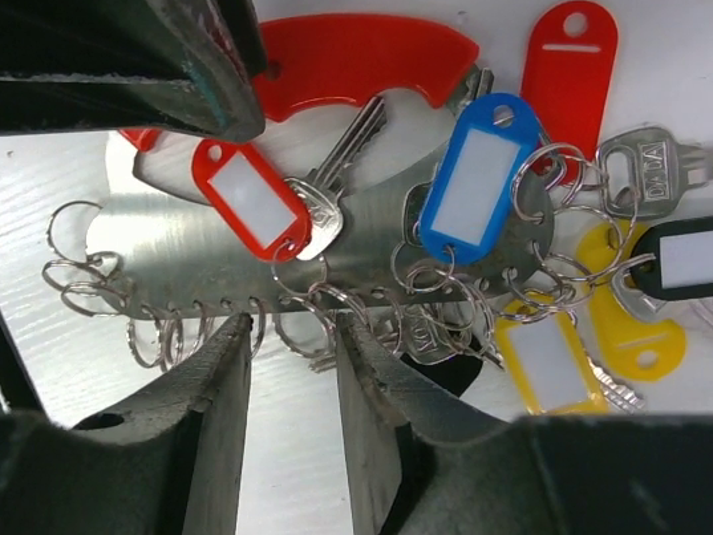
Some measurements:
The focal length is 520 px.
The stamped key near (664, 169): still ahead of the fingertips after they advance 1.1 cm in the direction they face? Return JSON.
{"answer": true}
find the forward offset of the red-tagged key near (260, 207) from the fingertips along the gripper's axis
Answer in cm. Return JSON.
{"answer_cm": 3.3}
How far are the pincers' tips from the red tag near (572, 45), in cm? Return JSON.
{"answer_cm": 10.7}
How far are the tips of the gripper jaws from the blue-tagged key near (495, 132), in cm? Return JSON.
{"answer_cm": 7.7}
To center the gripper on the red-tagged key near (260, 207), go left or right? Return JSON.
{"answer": "left"}
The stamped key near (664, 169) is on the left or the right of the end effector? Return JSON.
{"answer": "right"}
